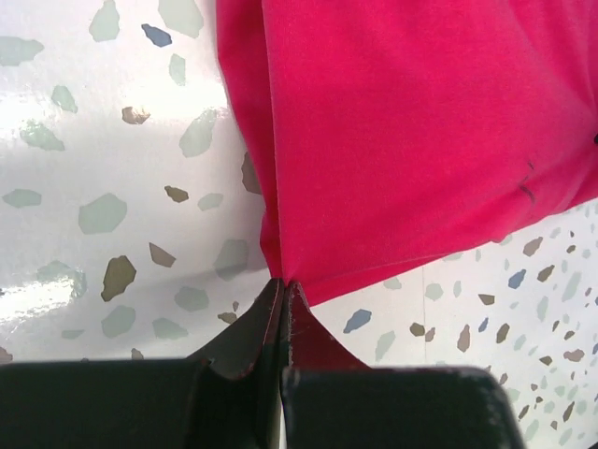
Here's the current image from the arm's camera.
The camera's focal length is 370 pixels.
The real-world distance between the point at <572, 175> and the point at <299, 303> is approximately 23 cm.
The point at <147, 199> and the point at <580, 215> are 31 cm apart.
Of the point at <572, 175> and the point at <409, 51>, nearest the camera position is the point at <409, 51>.
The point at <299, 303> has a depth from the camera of 11 cm.
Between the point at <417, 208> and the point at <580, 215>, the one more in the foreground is the point at <417, 208>.
